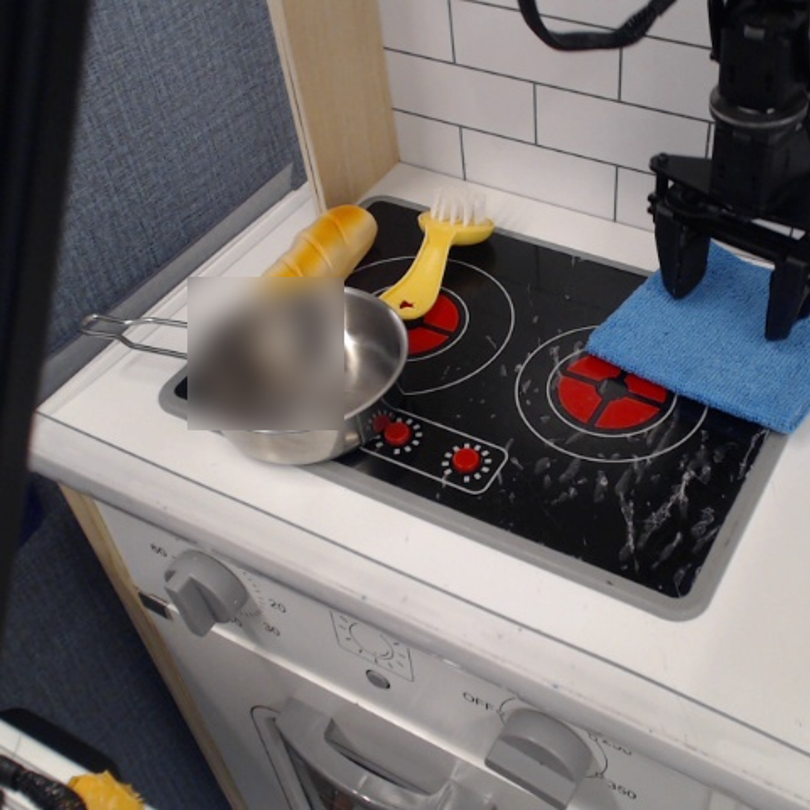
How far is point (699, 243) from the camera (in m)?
0.503
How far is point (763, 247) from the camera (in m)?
0.464
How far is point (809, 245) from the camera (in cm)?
44.5
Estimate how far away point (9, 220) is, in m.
0.157
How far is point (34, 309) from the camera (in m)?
0.166
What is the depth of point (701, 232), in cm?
48.5
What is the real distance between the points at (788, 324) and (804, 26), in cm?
13.2
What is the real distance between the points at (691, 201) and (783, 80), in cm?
9.1
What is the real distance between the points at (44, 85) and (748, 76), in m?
0.313
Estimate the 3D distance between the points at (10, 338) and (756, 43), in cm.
31.7
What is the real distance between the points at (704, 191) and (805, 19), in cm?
9.5
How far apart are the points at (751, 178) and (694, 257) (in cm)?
7.3
